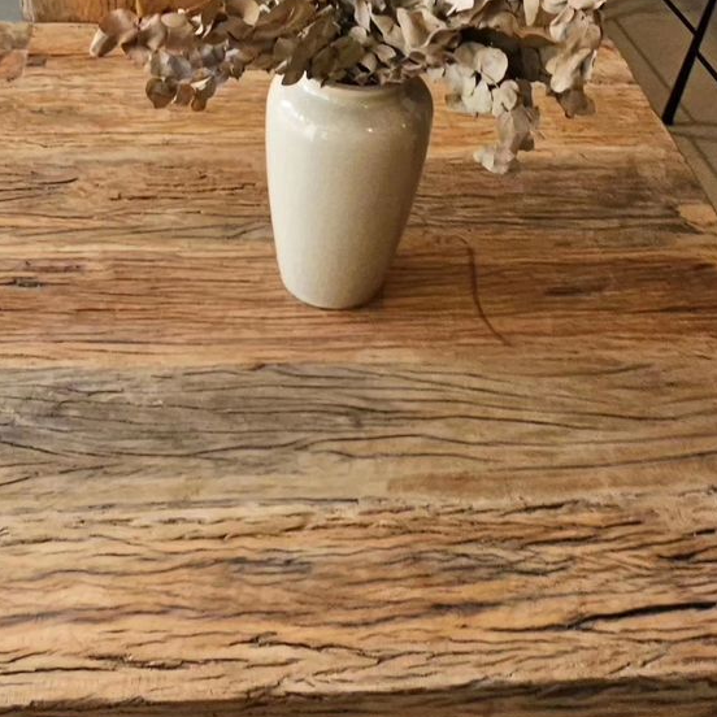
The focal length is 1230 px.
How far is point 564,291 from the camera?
1337 millimetres

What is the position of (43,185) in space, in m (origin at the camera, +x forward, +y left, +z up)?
(1.41, 0.37, 0.20)

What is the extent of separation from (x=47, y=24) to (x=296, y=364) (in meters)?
0.80

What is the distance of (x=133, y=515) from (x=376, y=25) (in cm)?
46

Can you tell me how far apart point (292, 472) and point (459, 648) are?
0.22 m

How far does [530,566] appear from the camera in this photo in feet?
3.44

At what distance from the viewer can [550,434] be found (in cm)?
117

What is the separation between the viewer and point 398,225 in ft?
3.99

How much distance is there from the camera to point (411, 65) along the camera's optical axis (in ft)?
3.44

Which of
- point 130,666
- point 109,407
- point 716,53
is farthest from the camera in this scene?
point 716,53

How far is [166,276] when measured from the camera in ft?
4.27

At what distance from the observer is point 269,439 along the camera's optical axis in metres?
1.13

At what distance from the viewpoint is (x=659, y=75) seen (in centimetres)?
270

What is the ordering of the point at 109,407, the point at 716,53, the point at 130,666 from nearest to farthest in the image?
the point at 130,666
the point at 109,407
the point at 716,53

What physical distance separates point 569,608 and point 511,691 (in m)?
0.09

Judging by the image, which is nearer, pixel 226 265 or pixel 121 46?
pixel 121 46

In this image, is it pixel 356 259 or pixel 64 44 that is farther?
pixel 64 44

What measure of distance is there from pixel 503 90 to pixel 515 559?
393 millimetres

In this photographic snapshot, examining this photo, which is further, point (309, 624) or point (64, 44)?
point (64, 44)

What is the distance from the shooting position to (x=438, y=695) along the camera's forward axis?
970mm

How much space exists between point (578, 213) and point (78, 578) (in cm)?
75

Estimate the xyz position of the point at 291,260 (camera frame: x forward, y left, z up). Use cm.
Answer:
(125, 7, 10)

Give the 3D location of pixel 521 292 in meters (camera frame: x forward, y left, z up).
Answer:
(1.33, -0.17, 0.07)
